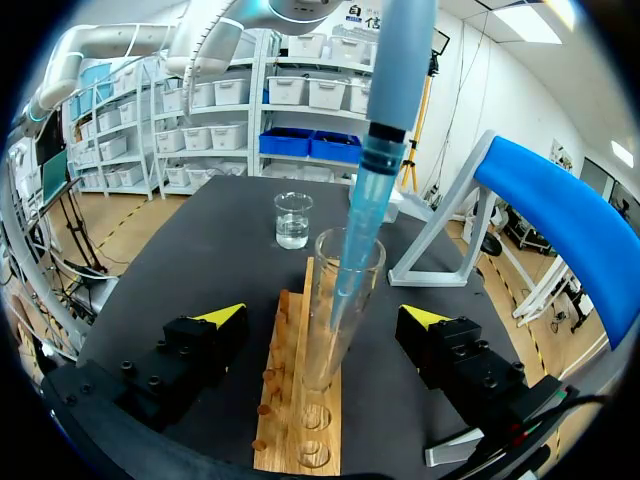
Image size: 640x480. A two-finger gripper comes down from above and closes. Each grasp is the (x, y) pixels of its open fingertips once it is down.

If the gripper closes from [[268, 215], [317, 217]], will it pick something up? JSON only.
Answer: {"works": true}

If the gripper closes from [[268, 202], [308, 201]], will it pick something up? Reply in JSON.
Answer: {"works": false, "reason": "misses"}

